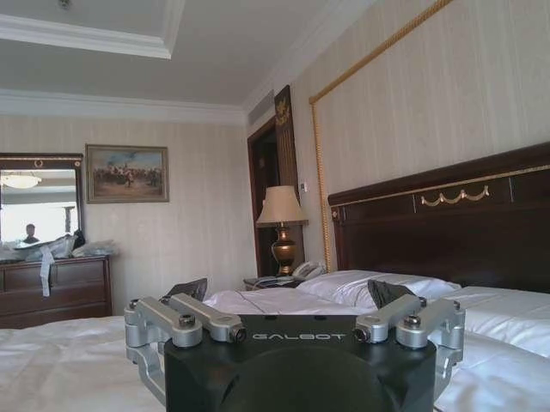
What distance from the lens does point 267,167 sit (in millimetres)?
4025

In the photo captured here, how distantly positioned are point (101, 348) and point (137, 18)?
236.6 cm

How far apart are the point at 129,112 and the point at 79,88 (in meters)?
0.516

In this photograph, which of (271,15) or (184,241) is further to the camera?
(184,241)

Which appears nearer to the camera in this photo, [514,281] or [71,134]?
[514,281]

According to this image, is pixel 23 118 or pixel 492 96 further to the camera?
pixel 23 118

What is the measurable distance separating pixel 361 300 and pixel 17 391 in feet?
4.090

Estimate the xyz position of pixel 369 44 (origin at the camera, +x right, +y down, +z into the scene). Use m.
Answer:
(0.604, -1.009, 2.046)

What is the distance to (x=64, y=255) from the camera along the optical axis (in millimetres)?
2884

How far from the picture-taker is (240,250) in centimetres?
397.0

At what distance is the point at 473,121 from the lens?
1.458m

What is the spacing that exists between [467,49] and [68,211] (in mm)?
3444

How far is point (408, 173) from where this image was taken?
5.948 feet

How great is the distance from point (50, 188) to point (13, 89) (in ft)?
3.213

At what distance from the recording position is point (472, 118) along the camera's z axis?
4.796ft

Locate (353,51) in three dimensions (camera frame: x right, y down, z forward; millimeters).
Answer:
(539, -1033, 2189)

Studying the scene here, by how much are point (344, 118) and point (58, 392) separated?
2.115 m

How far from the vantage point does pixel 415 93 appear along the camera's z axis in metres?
1.740

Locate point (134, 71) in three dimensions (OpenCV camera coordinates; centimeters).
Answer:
(-123.8, -124.2, 302.4)

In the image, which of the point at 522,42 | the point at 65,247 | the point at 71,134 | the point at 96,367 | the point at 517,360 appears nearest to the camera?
the point at 517,360

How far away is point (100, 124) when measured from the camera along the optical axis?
3.494 m

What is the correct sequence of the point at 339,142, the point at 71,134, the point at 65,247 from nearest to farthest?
the point at 339,142, the point at 65,247, the point at 71,134

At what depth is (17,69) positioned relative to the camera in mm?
2800
